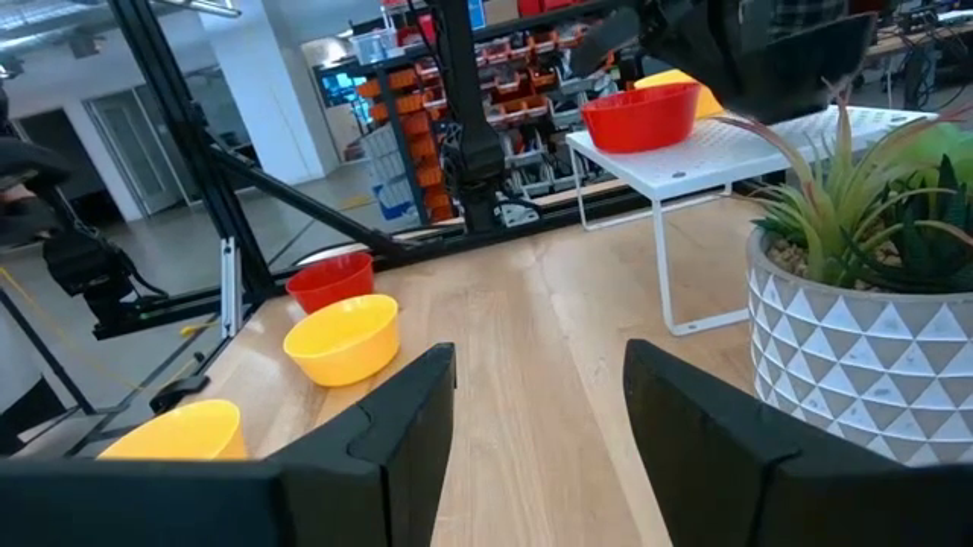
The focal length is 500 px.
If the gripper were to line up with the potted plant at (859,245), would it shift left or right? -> right
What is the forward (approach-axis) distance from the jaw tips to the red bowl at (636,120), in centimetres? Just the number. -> 39.5
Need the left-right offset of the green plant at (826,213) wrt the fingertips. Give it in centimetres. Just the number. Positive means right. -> 14.1
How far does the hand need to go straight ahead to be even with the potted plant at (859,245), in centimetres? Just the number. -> 11.5
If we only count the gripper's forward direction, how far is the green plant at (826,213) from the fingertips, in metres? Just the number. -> 0.121
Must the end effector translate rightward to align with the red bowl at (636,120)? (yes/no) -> Yes
